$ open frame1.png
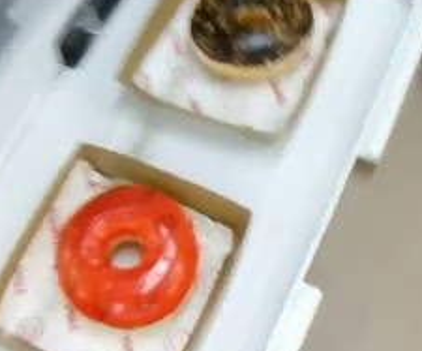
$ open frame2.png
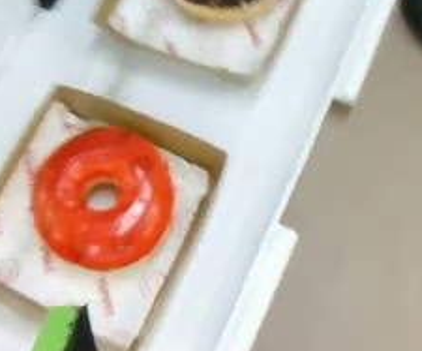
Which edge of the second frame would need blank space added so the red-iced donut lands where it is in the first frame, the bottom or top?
top
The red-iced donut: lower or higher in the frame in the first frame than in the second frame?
lower
